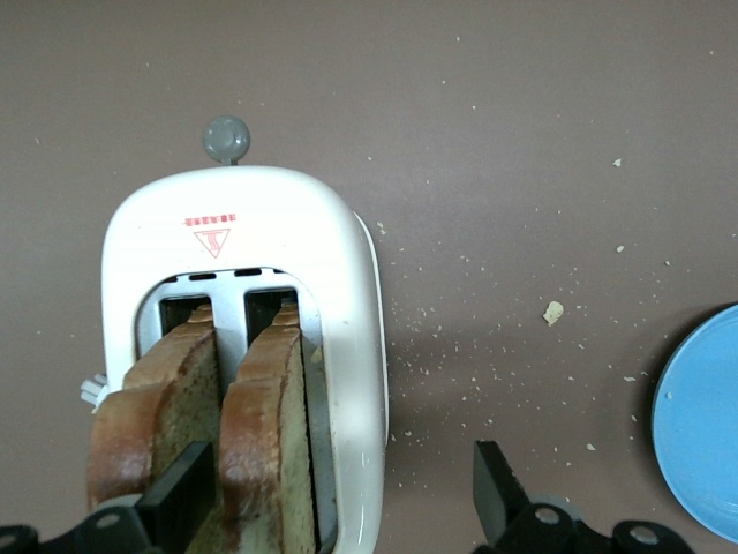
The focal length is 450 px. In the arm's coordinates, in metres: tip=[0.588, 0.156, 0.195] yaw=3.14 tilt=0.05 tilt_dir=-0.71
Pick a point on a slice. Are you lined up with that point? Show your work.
Slice: pixel (265, 455)
Spot straight below the gripper: (355, 408)
Gap right in the picture ≈ -0.022 m
Gap up in the picture ≈ 0.010 m (as if seen from straight overhead; perspective puts the point's pixel below the landing spot)
Picture right, in the arm's axes = (cos(yaw), sin(yaw)) = (cos(3.14), sin(3.14)) = (-1.000, 0.002)
Picture up, in the arm's axes = (-sin(yaw), cos(yaw)) = (-0.002, -1.000)
Move = gap right · picture right + gap up · picture up = -0.022 · (-1.000, 0.002) + 0.010 · (-0.002, -1.000) = (0.022, -0.010) m
New position = tip + move = (0.588, 0.156) + (0.022, -0.010) = (0.610, 0.146) m
Length of the move = √(0.022² + (-0.010)²) = 0.024 m
Lined up (within 0.02 m)? 0.024 ≥ 0.02, so no
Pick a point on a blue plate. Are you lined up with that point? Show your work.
Blue plate: pixel (695, 406)
Spot straight below the gripper: (355, 408)
Gap right in the picture ≈ 0.263 m
Gap up in the picture ≈ -0.055 m
Picture right, in the arm's axes = (cos(yaw), sin(yaw)) = (cos(3.14), sin(3.14)) = (-1.000, 0.002)
Picture up, in the arm's axes = (-sin(yaw), cos(yaw)) = (-0.002, -1.000)
Move = gap right · picture right + gap up · picture up = 0.263 · (-1.000, 0.002) + (-0.055) · (-0.002, -1.000) = (-0.263, 0.056) m
New position = tip + move = (0.588, 0.156) + (-0.263, 0.056) = (0.325, 0.212) m
Length of the move = √((-0.263)² + 0.056²) = 0.269 m
Lined up (within 0.02 m)? 0.269 ≥ 0.02, so no
